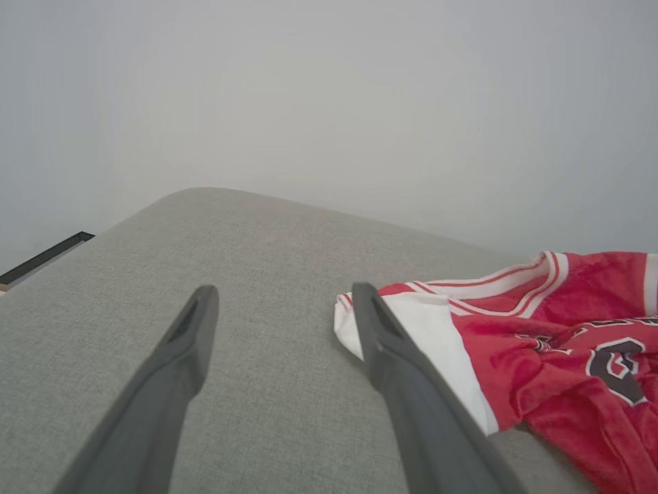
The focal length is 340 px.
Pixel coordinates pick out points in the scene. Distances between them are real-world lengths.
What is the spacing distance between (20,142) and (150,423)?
1.00m

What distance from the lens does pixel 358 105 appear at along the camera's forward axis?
0.63 m

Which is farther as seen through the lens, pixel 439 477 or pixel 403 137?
pixel 403 137

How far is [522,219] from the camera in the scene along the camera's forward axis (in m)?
0.70

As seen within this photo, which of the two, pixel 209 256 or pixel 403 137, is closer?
pixel 209 256

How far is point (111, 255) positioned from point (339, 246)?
0.841 ft

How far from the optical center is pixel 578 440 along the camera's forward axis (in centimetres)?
22.3

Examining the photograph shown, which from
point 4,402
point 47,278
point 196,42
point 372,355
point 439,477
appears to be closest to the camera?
point 439,477

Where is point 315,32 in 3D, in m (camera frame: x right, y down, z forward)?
(-0.023, -0.380, 0.579)

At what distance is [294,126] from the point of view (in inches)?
26.34

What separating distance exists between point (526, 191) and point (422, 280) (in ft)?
1.41

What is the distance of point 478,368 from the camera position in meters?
0.23

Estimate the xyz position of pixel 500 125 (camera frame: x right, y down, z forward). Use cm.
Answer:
(30.1, -21.5, 61.9)

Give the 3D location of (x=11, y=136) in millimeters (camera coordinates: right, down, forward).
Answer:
(-736, -258, 674)

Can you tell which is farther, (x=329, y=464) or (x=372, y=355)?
(x=329, y=464)

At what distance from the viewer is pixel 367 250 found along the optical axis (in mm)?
407

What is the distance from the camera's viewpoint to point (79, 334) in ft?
0.81

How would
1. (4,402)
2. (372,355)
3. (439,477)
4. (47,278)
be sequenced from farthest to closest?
(47,278), (4,402), (372,355), (439,477)

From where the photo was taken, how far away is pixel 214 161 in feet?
2.41

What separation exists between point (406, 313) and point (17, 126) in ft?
3.12

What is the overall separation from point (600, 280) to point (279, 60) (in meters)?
0.58

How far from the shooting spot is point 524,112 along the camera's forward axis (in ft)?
1.98

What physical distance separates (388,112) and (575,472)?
0.57m
